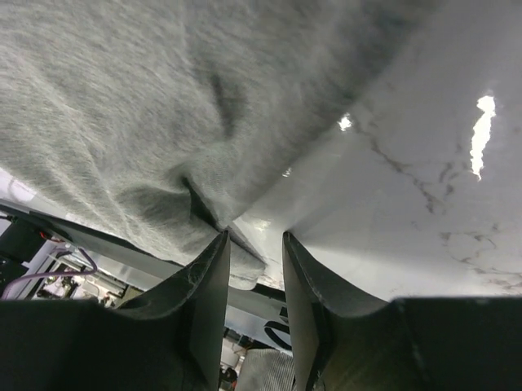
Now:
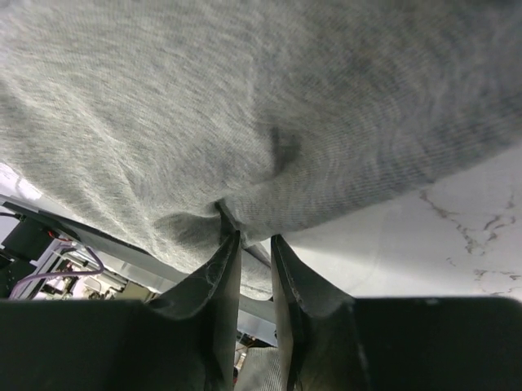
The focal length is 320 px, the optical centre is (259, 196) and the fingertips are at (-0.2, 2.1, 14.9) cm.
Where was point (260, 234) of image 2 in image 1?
[229, 209]
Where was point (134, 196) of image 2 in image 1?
[98, 172]
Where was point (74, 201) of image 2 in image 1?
[43, 182]
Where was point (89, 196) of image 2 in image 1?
[57, 177]
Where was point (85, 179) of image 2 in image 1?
[51, 158]
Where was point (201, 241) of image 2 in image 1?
[169, 218]
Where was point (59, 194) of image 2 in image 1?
[26, 174]
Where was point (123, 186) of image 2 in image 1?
[90, 165]
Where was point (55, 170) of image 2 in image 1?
[19, 148]
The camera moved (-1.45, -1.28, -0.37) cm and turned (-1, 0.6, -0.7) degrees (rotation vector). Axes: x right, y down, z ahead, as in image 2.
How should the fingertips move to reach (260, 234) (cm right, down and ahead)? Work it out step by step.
Match in image 1: (229, 209)
Lens distortion: small
Corrected for the turn = (229, 209) rotated by (1, -0.6, 0.7) degrees = (226, 203)
Parallax in x = 226 - 260 = -34 px
Pixels from centre = 226 - 259 = -33 px
Depth = (focal length * move right - pixels from centre * move ahead) / parallax = (320 * (-1.45) - (-33) * (-0.37)) / (-34) = (-464 - 12.21) / (-34) = -476.21 / (-34) = 14.0 cm
Right of the camera = (x - centre x) * depth / focal length = (260 - 259) * 14.0 / 320 = 0.0 cm
Down from the camera = (y - centre y) * depth / focal length = (234 - 196) * 14.0 / 320 = 1.7 cm
Offset = (right, down, depth) - fingertips = (0.0, 1.7, 14.0) - (-0.2, 2.1, 14.9) = (0.2, -0.4, -0.9) cm
Would closing now pinch that exact spot? yes
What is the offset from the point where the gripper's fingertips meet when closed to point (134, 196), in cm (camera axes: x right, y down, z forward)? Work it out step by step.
Match in image 1: (98, 172)
Lens distortion: small
Corrected for the turn = (98, 172) rotated by (1, -0.6, 0.7) degrees = (94, 164)
Parallax in x = 94 - 134 = -40 px
Pixels from centre = 94 - 259 = -165 px
Depth = (focal length * move right - pixels from centre * move ahead) / parallax = (320 * (-1.45) - (-165) * (-0.37)) / (-40) = (-464 - 61.05) / (-40) = -525.05 / (-40) = 13.1 cm
Right of the camera = (x - centre x) * depth / focal length = (134 - 259) * 13.1 / 320 = -5.1 cm
Down from the camera = (y - centre y) * depth / focal length = (196 - 196) * 13.1 / 320 = 0.0 cm
Offset = (right, down, depth) - fingertips = (-5.1, 0.0, 13.1) - (-0.2, 2.1, 14.9) = (-4.9, -2.1, -1.8) cm
Would closing now pinch that exact spot? no
